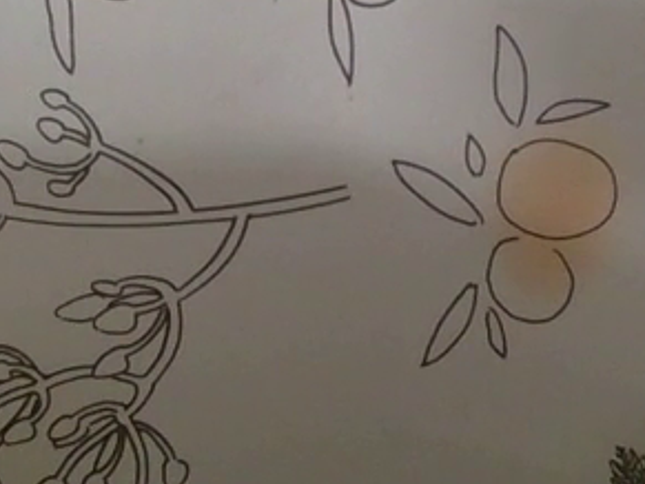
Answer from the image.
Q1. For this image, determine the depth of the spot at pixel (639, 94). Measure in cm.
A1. 9.2 cm

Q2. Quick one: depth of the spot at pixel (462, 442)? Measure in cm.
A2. 9.6 cm

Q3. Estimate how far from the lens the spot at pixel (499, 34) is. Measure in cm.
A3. 9.1 cm

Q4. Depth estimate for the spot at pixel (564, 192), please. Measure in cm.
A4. 9.3 cm

